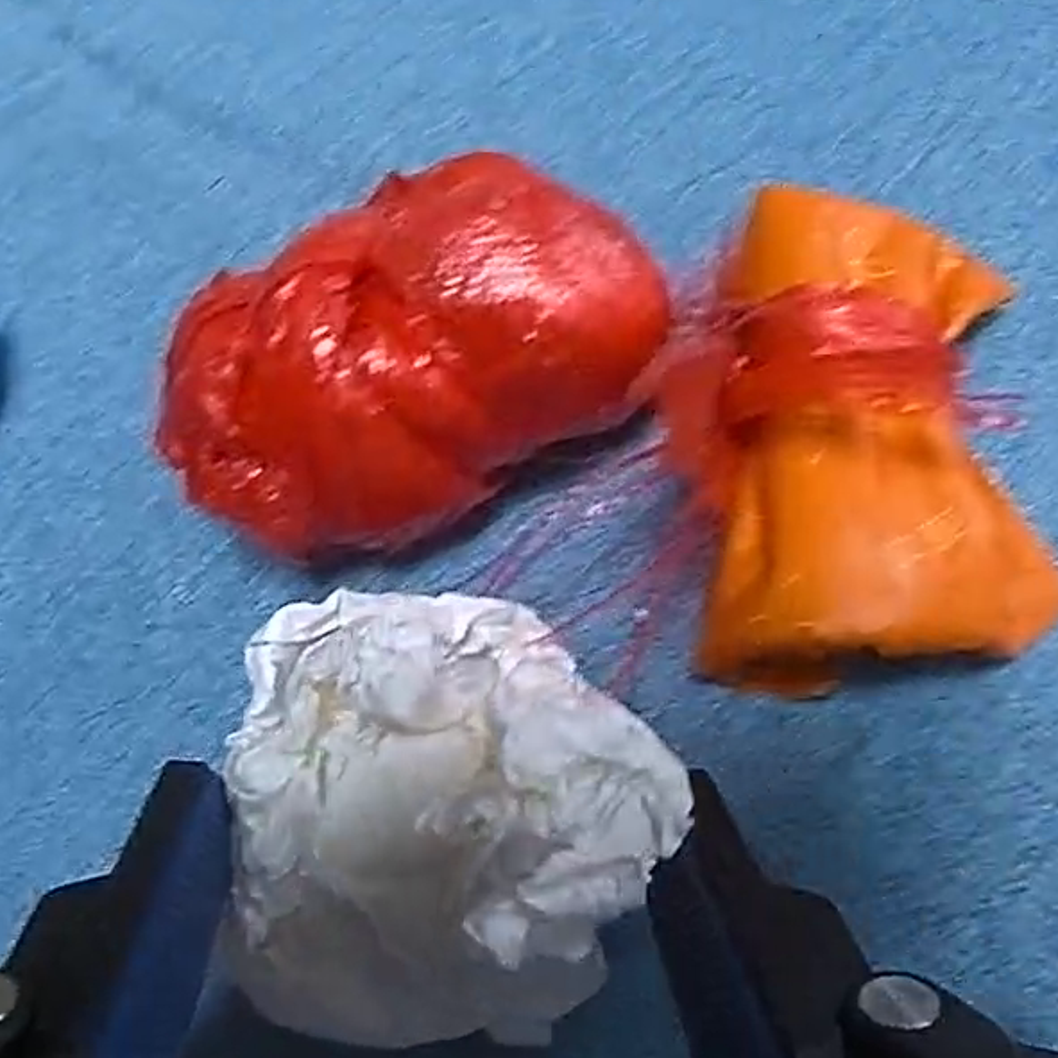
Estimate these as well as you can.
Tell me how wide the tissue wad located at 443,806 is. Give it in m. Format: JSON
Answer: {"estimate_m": 0.046}
